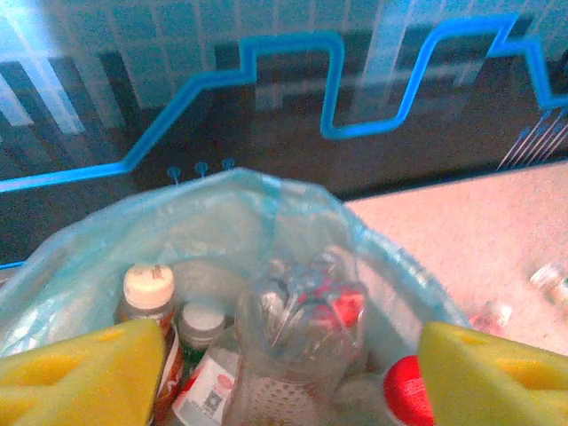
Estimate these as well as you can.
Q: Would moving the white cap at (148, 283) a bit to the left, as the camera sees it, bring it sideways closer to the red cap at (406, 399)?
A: No
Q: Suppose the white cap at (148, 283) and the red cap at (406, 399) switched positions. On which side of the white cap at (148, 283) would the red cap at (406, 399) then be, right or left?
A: Left
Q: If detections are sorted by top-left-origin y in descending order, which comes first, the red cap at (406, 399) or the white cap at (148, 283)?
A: The red cap
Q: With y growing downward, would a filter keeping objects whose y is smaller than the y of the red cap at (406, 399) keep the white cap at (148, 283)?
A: Yes
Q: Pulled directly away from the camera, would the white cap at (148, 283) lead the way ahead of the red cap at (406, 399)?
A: Yes
